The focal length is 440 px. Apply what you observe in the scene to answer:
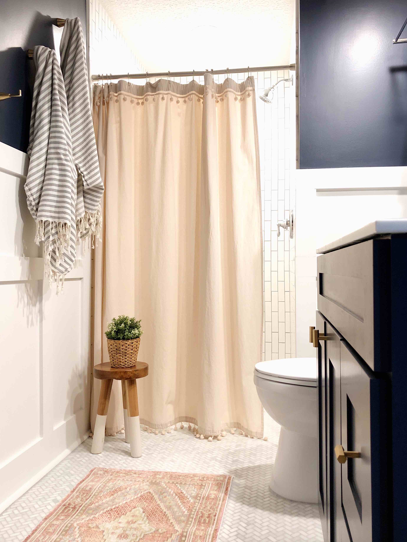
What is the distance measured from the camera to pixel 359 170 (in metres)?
2.03

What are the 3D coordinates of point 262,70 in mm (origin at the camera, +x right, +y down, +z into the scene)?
(294, -1010, 2229)

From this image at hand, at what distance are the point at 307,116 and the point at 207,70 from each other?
1.88 ft

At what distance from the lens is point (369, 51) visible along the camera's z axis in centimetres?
205

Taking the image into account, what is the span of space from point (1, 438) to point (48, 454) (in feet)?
1.23

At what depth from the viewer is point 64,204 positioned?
1726 millimetres

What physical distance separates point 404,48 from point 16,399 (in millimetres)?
2230

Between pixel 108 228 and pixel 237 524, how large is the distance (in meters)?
1.46

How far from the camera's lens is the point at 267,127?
10.1 feet

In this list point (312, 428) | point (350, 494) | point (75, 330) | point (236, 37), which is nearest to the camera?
point (350, 494)

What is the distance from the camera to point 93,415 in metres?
2.24

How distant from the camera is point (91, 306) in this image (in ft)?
7.67

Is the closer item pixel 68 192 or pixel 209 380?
pixel 68 192

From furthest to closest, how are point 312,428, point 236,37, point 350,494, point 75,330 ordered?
1. point 236,37
2. point 75,330
3. point 312,428
4. point 350,494

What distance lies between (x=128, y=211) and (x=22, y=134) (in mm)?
667

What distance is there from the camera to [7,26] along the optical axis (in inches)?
63.3

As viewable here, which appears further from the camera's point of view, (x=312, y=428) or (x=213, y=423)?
(x=213, y=423)

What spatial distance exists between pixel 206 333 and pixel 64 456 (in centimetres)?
85

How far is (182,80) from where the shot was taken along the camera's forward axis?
3.04 metres

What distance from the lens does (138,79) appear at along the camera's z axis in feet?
9.60

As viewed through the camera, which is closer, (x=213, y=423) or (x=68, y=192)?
(x=68, y=192)

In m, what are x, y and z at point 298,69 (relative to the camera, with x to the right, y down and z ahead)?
(0.45, -0.95, 2.10)

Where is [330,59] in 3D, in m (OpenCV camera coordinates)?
(0.60, -0.99, 2.08)
